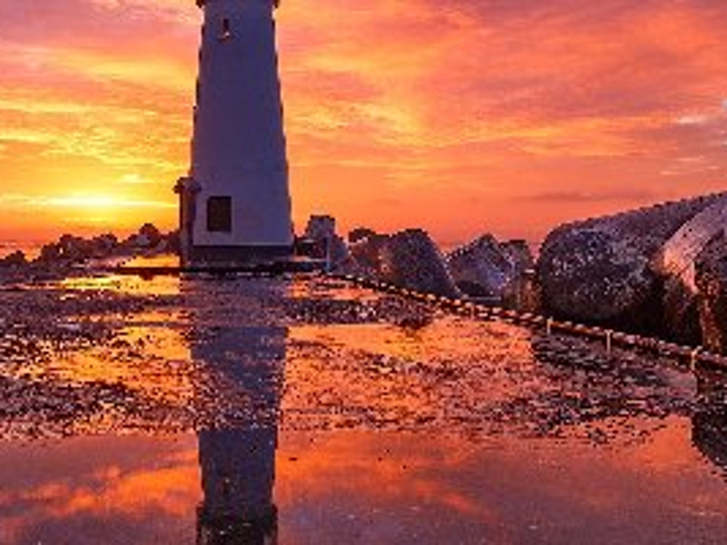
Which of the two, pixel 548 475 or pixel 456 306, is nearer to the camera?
pixel 548 475

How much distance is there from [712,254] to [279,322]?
5.16 meters

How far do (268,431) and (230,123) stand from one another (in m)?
19.1

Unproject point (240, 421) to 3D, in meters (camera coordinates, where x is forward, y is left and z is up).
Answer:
(5.82, 0.71, -0.85)

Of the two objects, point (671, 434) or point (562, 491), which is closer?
point (562, 491)

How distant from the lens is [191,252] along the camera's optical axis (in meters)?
24.6

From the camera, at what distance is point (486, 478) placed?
4.59 meters

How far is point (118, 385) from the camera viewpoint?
7.08 m

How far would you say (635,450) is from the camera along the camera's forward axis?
531 cm

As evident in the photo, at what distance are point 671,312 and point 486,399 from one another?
16.6 ft

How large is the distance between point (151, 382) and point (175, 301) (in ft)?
27.6

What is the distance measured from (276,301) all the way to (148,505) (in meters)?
11.9

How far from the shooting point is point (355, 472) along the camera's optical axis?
15.0 feet

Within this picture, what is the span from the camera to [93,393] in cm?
668

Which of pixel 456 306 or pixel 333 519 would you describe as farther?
pixel 456 306

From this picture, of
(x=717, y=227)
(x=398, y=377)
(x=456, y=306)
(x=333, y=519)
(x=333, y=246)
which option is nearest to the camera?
(x=333, y=519)

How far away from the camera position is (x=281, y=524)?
374 centimetres

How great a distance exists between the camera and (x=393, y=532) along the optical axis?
12.1 ft

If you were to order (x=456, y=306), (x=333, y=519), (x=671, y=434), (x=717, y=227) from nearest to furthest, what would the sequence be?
(x=333, y=519) → (x=671, y=434) → (x=717, y=227) → (x=456, y=306)

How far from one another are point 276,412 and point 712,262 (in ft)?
14.9

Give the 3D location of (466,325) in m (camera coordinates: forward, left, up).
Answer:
(12.67, -1.24, -0.65)

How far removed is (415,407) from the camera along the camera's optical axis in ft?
21.3

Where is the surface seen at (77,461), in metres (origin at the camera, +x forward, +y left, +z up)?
(4.67, 1.34, -0.89)
